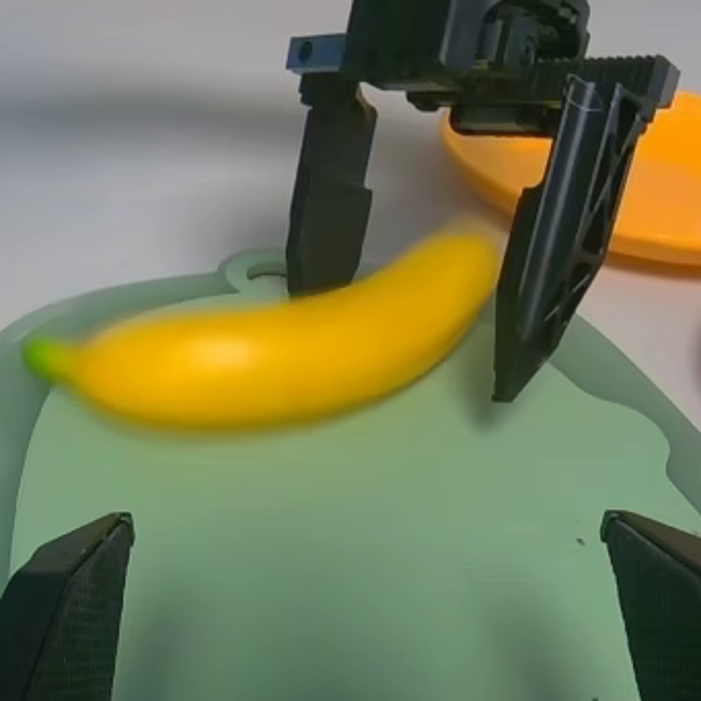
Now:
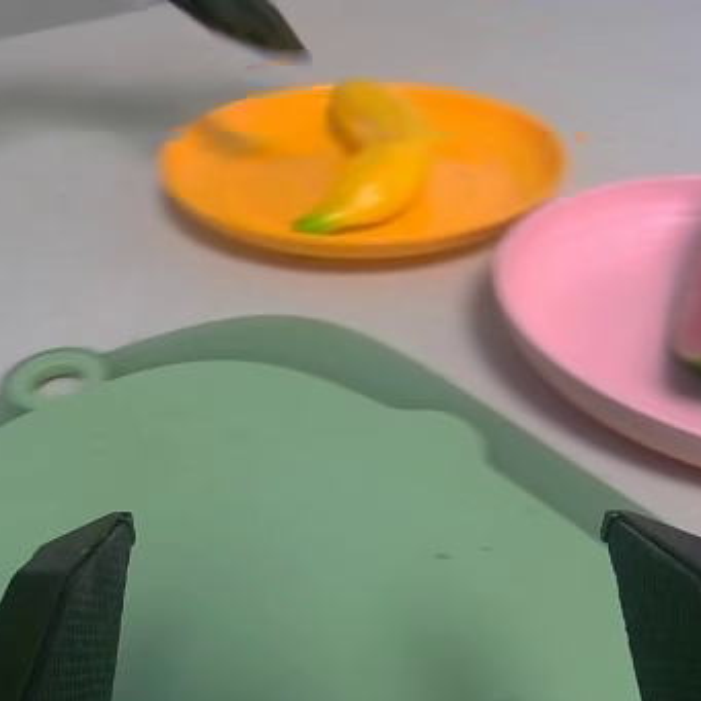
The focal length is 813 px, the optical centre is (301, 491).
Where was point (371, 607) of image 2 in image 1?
[489, 562]
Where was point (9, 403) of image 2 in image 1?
[224, 281]
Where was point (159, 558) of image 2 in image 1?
[303, 450]
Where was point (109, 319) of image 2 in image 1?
hidden
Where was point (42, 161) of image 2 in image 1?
hidden
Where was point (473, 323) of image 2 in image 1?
out of view
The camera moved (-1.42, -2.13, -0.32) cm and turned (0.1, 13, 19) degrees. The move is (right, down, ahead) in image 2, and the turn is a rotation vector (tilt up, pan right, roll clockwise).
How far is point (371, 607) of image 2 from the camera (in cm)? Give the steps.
Match in image 1: (489, 562)
Lens distortion: small
With the camera's turn undone = (489, 562) rotated by (-0.1, -13, -19) degrees = (317, 528)
Parallax in y = 528 − 607 = -79 px
Pixels from centre = 528 − 491 = 37 px
Depth = (focal length × move down − pixels from centre × move ahead) ÷ parallax = (813 × (-2.13) − 37 × (-0.32)) ÷ (-79) = (-1731.69 − (-11.84)) ÷ (-79) = -1719.85 ÷ (-79) = 21.8 cm
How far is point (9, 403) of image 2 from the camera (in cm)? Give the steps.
Match in image 1: (224, 281)
Lens distortion: small
With the camera's turn undone = (224, 281) rotated by (-0.1, -13, -19) degrees = (-36, 340)
Parallax in y = 340 − 403 = -63 px
Pixels from centre = 340 − 491 = -151 px
Depth = (focal length × move down − pixels from centre × move ahead) ÷ parallax = (813 × (-2.13) − (-151) × (-0.32)) ÷ (-63) = (-1731.69 − 48.32) ÷ (-63) = -1780.01 ÷ (-63) = 28.3 cm
